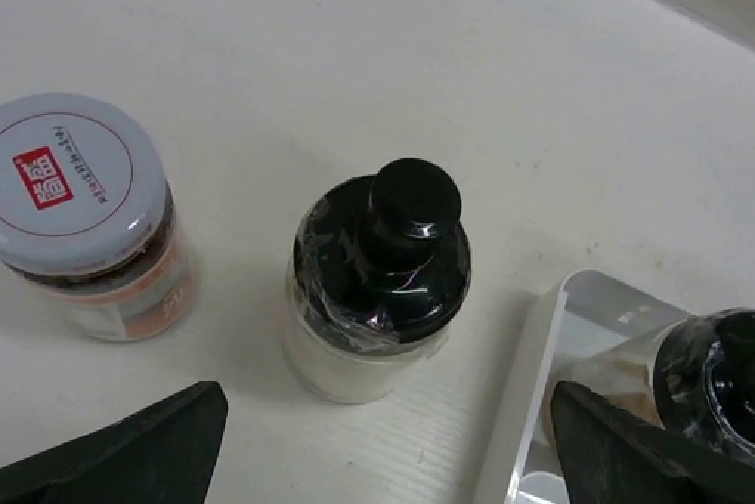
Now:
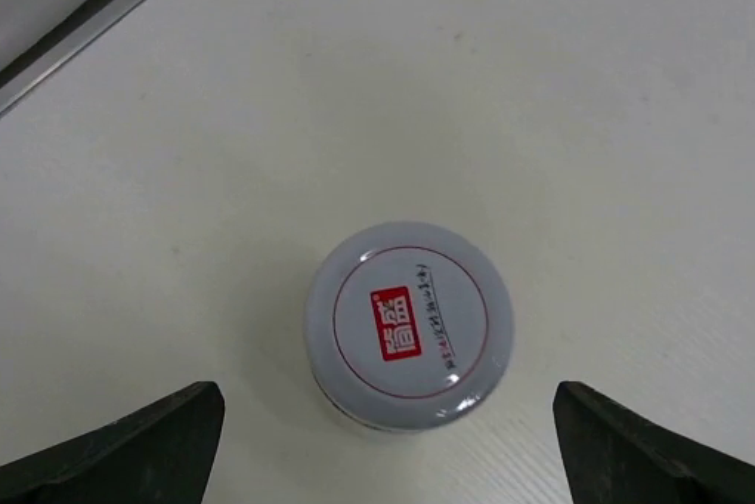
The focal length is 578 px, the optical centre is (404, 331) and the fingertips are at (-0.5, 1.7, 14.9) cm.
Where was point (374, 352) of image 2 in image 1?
[27, 205]
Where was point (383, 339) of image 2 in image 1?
[33, 192]
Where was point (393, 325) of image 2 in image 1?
[41, 180]
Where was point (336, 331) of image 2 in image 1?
out of view
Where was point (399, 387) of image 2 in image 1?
[58, 228]
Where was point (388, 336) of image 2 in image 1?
[38, 189]
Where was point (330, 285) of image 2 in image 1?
out of view
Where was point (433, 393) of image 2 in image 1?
[92, 226]
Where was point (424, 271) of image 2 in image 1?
[61, 131]
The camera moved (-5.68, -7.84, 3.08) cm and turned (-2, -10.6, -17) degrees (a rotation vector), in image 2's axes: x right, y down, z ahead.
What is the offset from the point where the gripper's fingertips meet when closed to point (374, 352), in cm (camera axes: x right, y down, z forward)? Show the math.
Same point in image 1: (27, 205)
Lens distortion: small
Corrected for the turn = (27, 205) rotated by (2, 10.6, 17) degrees = (210, 114)
Shift in y = 114 − 352 = -238 px
Pixels from centre = 114 − 331 = -217 px
Depth = (focal length × move down − pixels from centre × move ahead) ÷ shift = (578 × (-7.84) − (-217) × 3.08) ÷ (-238) = (-4531.52 − (-668.36)) ÷ (-238) = -3863.16 ÷ (-238) = 16.2 cm
Right of the camera = (x − centre x) × depth ÷ focal length = (374 − 404) × 16.2 ÷ 578 = -0.8 cm
Down from the camera = (y − centre y) × depth ÷ focal length = (352 − 331) × 16.2 ÷ 578 = 0.6 cm
From the fingertips = (right, down, depth) − fingertips = (-0.8, 0.6, 16.2) − (-0.5, 1.7, 14.9) = (-0.3, -1.1, 1.3) cm
Would the fingertips close on that exact spot? no
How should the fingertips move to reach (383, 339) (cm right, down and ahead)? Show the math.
Same point in image 1: (33, 192)
Lens distortion: small
Corrected for the turn = (33, 192) rotated by (2, 10.6, 17) degrees = (218, 103)
Shift in y = 103 − 339 = -236 px
Pixels from centre = 103 − 331 = -228 px
Depth = (focal length × move down − pixels from centre × move ahead) ÷ shift = (578 × (-7.84) − (-228) × 3.08) ÷ (-236) = (-4531.52 − (-702.24)) ÷ (-236) = -3829.28 ÷ (-236) = 16.2 cm
Right of the camera = (x − centre x) × depth ÷ focal length = (383 − 404) × 16.2 ÷ 578 = -0.6 cm
Down from the camera = (y − centre y) × depth ÷ focal length = (339 − 331) × 16.2 ÷ 578 = 0.2 cm
From the fingertips = (right, down, depth) − fingertips = (-0.6, 0.2, 16.2) − (-0.5, 1.7, 14.9) = (-0.1, -1.5, 1.3) cm
Would the fingertips close on that exact spot? no
